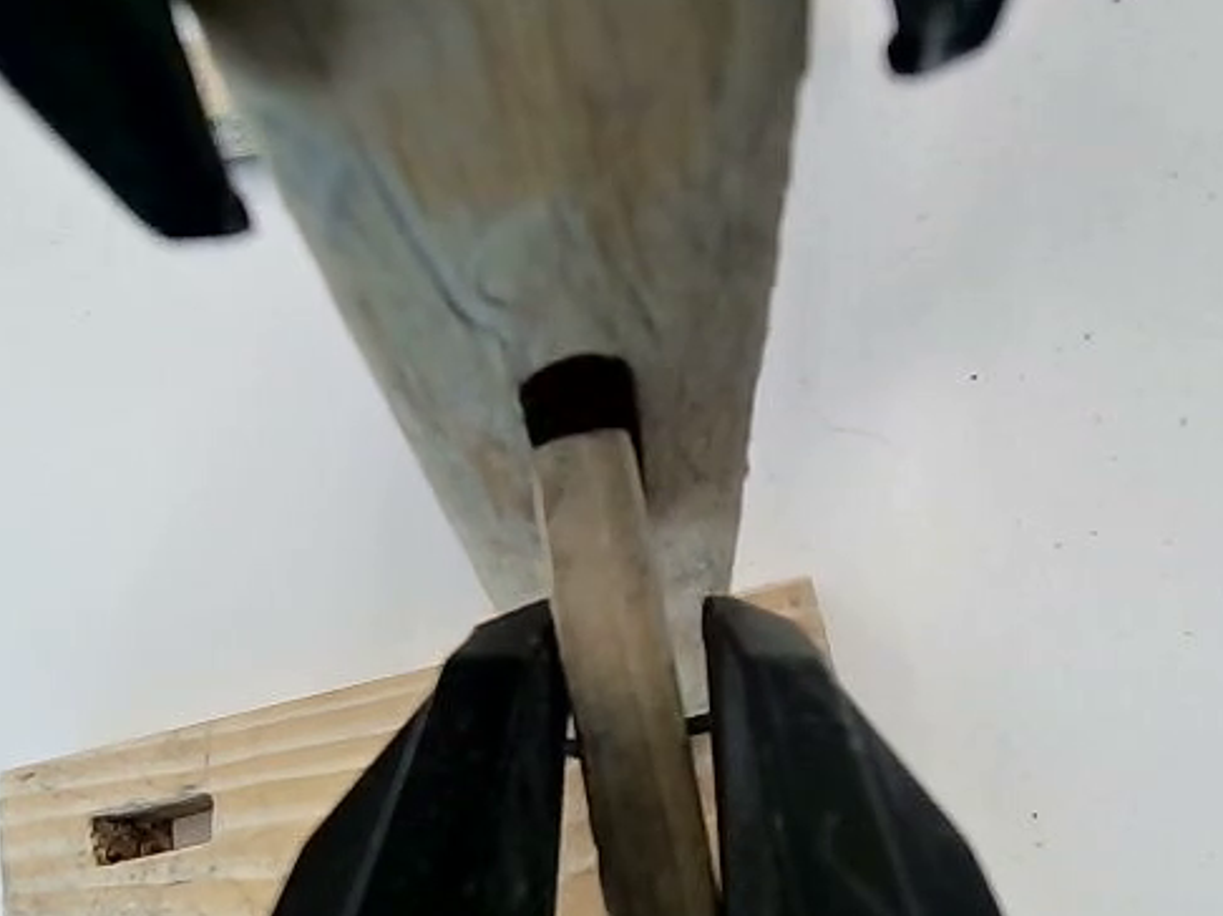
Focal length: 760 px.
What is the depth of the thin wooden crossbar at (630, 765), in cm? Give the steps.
True size ≈ 1.1 cm
Edges: (585, 773), (689, 755)
Apparent size = √((689 - 585)² + (773 - 755)²) = 106 px
Depth = focal length · true size / apparent size = 760 · 1.1 / 106 = 7.9 cm
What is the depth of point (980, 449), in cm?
20.4
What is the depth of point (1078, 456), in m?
0.200
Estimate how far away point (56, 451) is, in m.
0.254
